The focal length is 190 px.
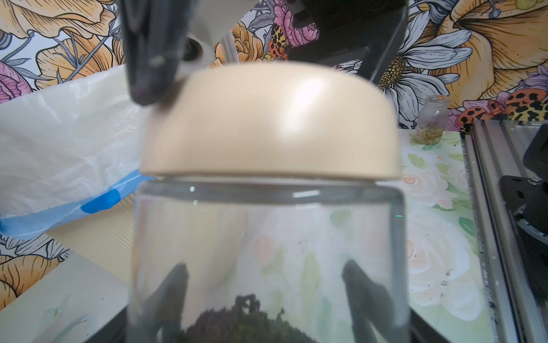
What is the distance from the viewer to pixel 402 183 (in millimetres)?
379

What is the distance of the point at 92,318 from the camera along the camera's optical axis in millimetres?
316

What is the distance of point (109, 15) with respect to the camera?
45.6cm

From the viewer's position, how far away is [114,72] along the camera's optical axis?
0.455 ft

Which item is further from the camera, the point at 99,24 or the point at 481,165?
the point at 99,24

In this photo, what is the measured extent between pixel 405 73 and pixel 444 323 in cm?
51.5

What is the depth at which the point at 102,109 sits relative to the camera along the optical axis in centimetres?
13.8

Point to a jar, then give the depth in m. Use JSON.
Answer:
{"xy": [266, 225], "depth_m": 0.052}

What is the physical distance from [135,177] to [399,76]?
629 millimetres

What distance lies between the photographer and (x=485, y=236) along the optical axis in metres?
0.273

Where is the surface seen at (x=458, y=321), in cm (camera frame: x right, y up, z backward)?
(21.1, -16.1, -21.3)

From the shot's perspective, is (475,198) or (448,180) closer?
(475,198)

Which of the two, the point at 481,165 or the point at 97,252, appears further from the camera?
the point at 481,165

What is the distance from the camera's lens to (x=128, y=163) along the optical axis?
156 millimetres

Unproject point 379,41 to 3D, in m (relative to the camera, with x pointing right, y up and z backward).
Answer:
(0.057, 0.060, -0.099)

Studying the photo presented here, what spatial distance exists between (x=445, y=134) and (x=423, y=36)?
0.732 ft

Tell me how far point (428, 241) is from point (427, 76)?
1.341ft

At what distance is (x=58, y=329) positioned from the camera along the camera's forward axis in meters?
0.316

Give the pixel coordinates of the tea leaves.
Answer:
(246, 322)
